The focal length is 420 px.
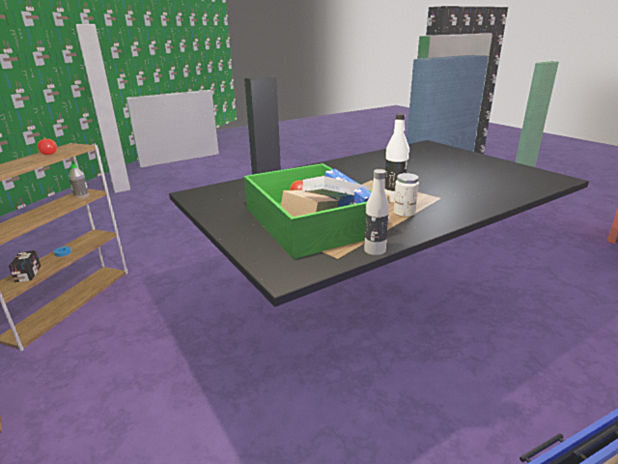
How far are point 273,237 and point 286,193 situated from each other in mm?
136

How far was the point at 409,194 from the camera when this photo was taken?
1346 mm

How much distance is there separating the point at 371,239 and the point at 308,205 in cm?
21.0

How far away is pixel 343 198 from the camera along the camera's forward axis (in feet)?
4.146

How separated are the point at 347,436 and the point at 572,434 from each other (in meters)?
0.746

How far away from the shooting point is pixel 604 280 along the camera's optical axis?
2217 mm

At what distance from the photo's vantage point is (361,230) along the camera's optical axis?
3.998 feet

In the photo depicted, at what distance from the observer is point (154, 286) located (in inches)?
88.19

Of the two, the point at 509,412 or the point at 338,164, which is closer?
the point at 509,412

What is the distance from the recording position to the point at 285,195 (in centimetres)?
126.9

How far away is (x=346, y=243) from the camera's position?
1.211 meters

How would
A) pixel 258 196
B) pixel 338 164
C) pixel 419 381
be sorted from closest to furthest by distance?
pixel 258 196 → pixel 419 381 → pixel 338 164

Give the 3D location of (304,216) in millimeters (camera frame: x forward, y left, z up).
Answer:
(1114, 12, 42)

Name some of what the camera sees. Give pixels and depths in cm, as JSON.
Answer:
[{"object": "jar", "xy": [406, 194], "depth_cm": 134.7}, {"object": "box", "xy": [330, 187], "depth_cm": 116.4}, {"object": "bottle", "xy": [377, 217], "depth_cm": 111.3}]

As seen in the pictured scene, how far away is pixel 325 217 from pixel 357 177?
66.8 cm

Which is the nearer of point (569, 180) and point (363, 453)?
point (363, 453)

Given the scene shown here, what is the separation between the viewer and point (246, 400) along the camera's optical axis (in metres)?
1.543

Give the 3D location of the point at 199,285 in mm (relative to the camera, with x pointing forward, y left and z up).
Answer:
(2241, 585, -286)
